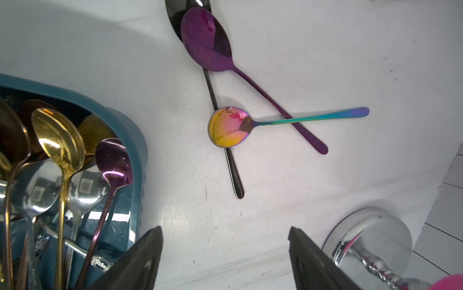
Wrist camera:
Should a helper move the gold spoon @ 60,138 left or right, as seen here, to put it in line with the gripper?

Right

Seen from the wrist camera, is moving the gold spoon @ 60,138 toward the purple spoon @ 205,38 a move to the right or to the left?

Right

To head to the purple spoon @ 205,38, should the gold spoon @ 60,138 move down or up in the image?

Up

